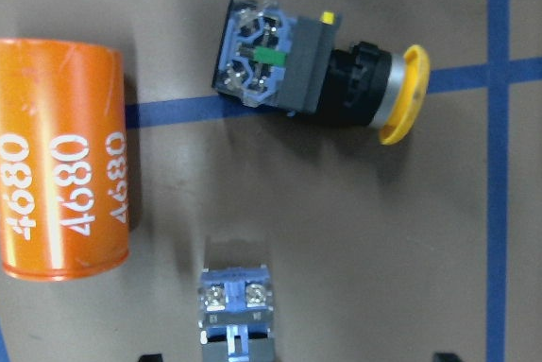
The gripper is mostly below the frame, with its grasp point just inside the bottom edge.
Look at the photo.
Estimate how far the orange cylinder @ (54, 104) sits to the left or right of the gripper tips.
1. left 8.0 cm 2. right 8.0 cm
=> 1.
